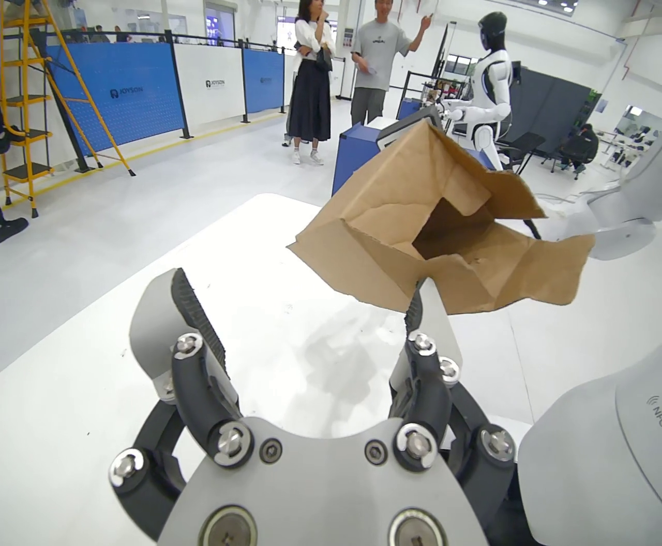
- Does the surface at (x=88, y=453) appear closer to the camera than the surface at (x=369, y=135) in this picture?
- yep
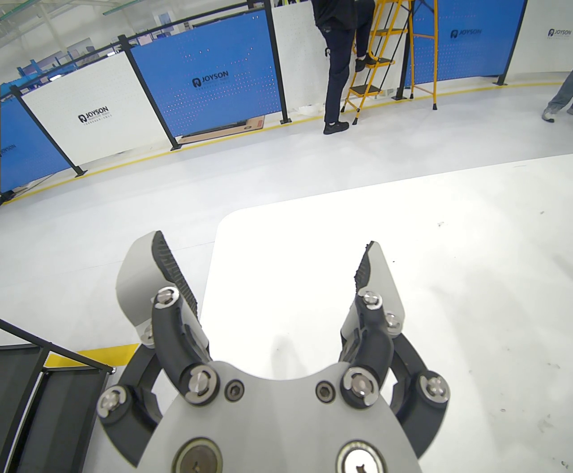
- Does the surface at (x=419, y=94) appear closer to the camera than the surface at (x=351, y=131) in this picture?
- nope
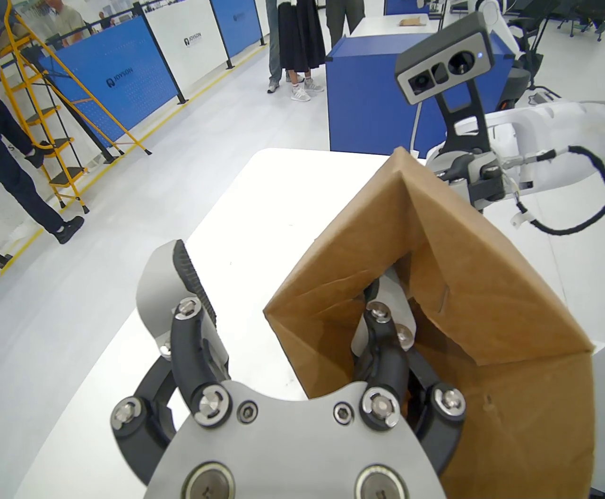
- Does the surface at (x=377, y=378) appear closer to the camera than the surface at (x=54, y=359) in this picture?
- yep
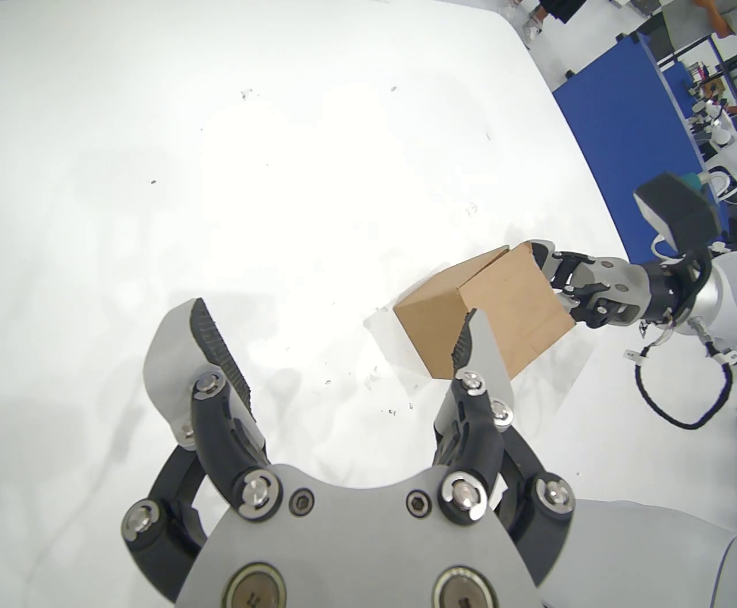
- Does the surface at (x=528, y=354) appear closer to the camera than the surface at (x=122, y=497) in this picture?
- nope
